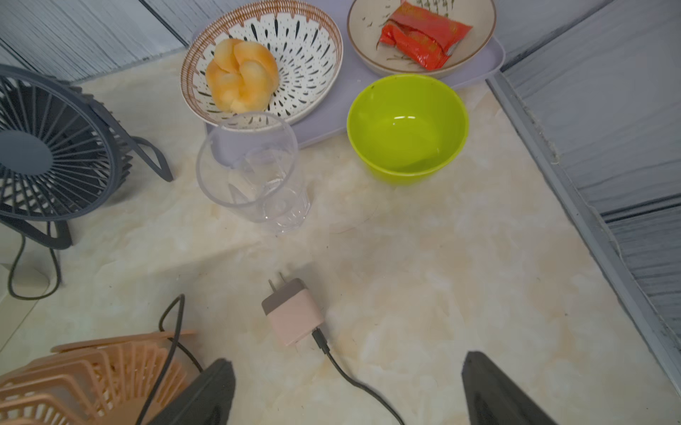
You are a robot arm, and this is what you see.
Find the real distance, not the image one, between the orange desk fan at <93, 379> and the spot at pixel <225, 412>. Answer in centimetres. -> 10.2
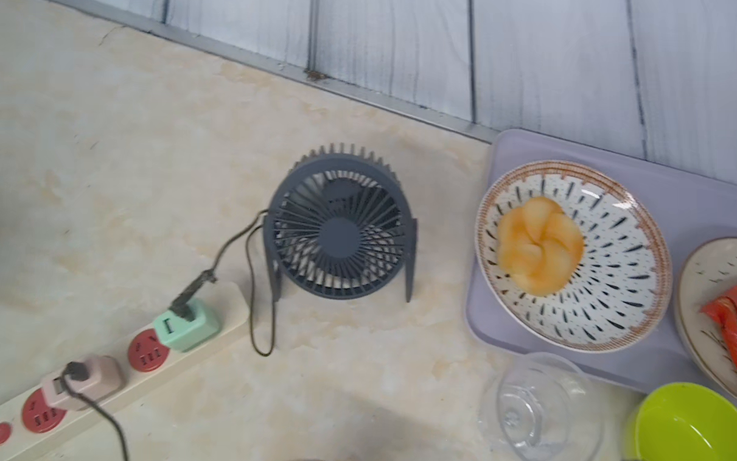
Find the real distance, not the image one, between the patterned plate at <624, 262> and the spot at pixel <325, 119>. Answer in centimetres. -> 38.4
